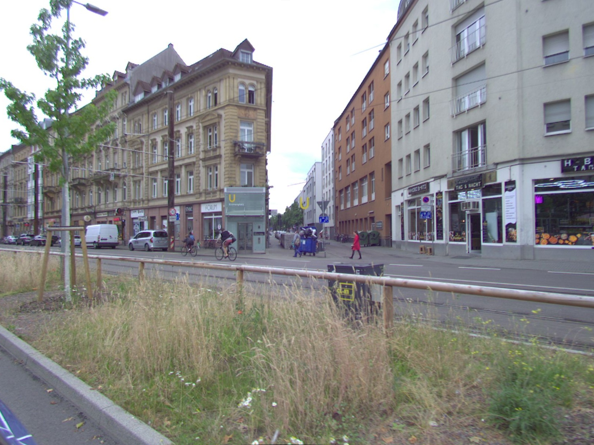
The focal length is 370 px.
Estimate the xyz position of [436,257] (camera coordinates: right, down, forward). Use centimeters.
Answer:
(800, 196, 2147)

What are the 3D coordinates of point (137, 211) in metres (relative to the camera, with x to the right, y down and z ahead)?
(-17.96, -1.17, 41.17)

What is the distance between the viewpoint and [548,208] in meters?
20.1

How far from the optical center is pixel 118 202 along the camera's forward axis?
4441cm

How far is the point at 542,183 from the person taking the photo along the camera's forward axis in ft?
62.8

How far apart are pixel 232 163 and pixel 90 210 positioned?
29846mm

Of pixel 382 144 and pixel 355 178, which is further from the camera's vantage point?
pixel 355 178

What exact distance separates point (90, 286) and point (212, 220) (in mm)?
24149

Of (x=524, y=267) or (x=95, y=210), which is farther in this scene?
(x=95, y=210)

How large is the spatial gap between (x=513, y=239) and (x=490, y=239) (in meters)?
1.76

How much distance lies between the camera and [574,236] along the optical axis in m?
16.1

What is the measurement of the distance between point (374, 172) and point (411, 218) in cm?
962

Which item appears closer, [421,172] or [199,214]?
[421,172]

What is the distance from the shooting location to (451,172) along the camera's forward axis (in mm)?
21098

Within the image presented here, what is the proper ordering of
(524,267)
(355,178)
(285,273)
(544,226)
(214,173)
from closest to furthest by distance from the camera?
(285,273)
(524,267)
(544,226)
(214,173)
(355,178)

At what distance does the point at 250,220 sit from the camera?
83.8 ft

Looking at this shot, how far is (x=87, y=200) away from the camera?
50.6 meters

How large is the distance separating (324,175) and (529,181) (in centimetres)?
5057

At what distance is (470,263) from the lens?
17517mm

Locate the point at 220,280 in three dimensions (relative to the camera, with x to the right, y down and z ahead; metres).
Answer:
(-2.36, 1.74, 11.33)

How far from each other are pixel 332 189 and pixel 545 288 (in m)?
50.7

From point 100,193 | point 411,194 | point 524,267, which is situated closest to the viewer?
point 524,267

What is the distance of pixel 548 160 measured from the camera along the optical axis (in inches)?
651
